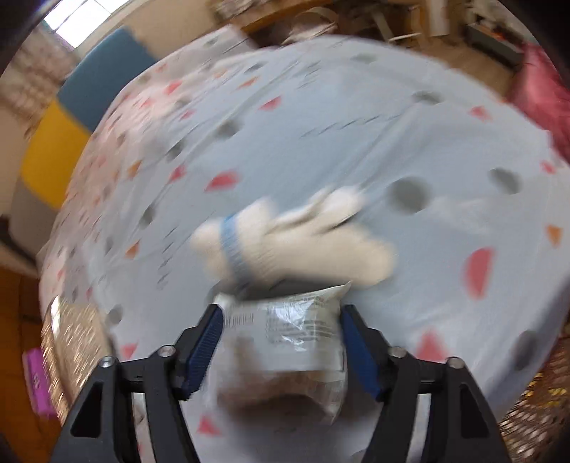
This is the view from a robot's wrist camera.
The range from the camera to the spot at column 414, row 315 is 4.6 inches.
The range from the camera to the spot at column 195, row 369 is 2.7 inches.
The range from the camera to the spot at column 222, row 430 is 5.3 inches.
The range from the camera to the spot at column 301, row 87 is 8.7 inches.
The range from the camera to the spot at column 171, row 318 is 7.4 inches.
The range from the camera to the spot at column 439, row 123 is 5.6 inches.
